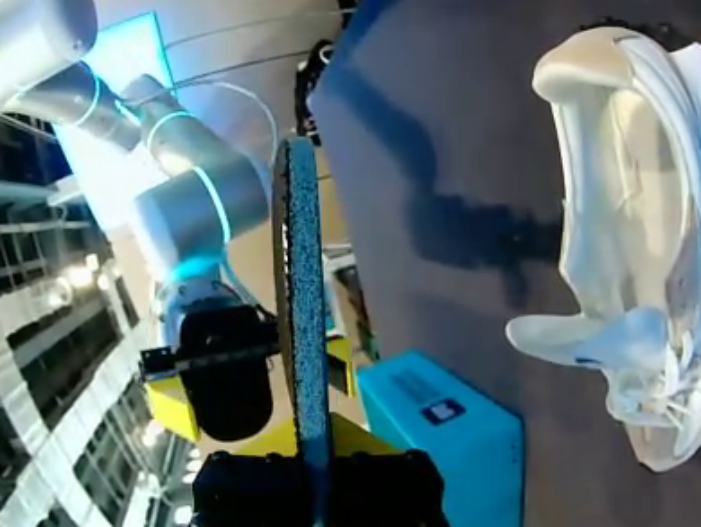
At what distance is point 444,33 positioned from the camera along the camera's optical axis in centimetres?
36.3

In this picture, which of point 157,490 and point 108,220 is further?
point 157,490

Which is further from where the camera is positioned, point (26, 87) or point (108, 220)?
point (108, 220)

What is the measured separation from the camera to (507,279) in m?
0.416

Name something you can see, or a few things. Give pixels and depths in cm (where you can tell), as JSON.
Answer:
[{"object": "shoe", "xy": [637, 243], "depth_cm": 20.2}, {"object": "insole", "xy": [306, 281]}]

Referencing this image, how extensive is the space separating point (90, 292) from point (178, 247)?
6.822m

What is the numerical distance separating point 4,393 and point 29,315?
53.75 inches

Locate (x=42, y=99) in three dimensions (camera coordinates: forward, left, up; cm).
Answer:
(34.3, 40.0, 22.1)

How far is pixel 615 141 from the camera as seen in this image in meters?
0.189

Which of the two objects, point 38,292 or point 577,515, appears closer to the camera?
point 577,515

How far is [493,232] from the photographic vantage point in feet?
1.374

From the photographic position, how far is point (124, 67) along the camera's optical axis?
4.387 ft

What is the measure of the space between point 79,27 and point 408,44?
0.395 m

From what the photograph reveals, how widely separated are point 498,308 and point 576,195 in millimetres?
282

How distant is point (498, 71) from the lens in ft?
1.030

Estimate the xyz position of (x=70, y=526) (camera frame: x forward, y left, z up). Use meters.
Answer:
(2.972, 3.486, -3.387)

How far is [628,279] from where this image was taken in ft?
0.690

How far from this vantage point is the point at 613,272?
20.3 centimetres
